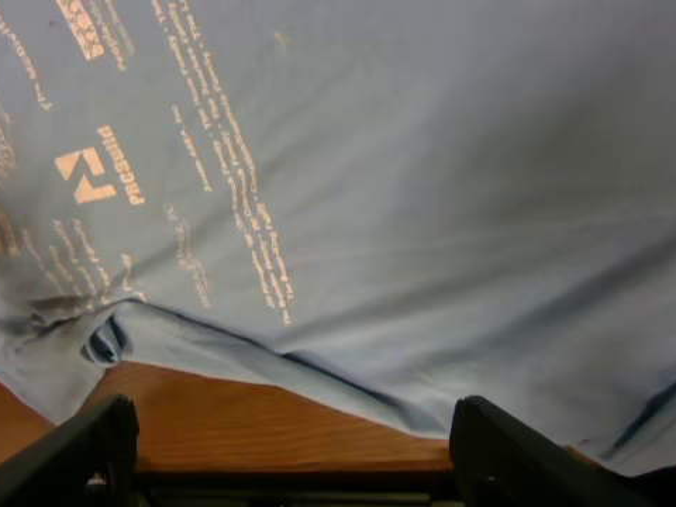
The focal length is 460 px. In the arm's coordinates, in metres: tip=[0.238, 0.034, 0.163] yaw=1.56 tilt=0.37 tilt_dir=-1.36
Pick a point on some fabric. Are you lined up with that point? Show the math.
Fabric: pixel (376, 204)
Where the gripper would land: (415, 167)
Error right in the image ≈ -0.019 m
Error up in the image ≈ -0.024 m
Image right, in the arm's axes = (cos(yaw), sin(yaw)) = (cos(1.56), sin(1.56)) = (0.011, 1.000)
Image up, in the arm's axes = (-sin(yaw), cos(yaw)) = (-1.000, 0.011)
Move = error right · image right + error up · image up = -0.019 · (0.011, 1.000) + (-0.024) · (-1.000, 0.011) = (0.024, -0.019) m
Target = tip + move = (0.238, 0.034) + (0.024, -0.019) = (0.262, 0.015) m
Distance to move = √(0.024² + (-0.019)²) = 0.031 m
Lined up (within 0.02 m)? 0.031 ≥ 0.02, so no
